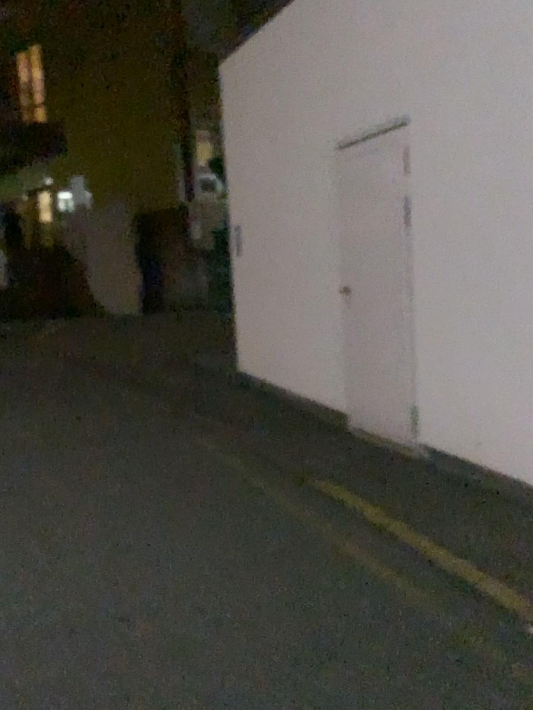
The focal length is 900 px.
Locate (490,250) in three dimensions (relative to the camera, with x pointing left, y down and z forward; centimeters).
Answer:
(-116, -54, 475)

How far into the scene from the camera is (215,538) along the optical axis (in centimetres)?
443

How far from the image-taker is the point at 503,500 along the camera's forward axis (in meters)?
4.76

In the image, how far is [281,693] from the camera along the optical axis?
2.89 meters

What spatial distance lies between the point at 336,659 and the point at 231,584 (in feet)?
2.63

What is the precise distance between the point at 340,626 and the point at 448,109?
3.00 m

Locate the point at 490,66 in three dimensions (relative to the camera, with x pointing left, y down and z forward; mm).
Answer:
(-1130, -1457, 4663)

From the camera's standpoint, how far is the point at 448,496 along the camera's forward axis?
493cm

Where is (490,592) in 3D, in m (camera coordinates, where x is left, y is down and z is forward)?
(-0.90, 0.96, 3.67)

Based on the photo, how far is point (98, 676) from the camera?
2.98 m

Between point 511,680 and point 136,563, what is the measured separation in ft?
5.83

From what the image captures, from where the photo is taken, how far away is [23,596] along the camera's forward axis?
366 cm

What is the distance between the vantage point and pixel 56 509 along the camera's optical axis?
4.90 m

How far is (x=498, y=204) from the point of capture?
4649mm

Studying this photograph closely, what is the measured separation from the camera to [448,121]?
5074 millimetres
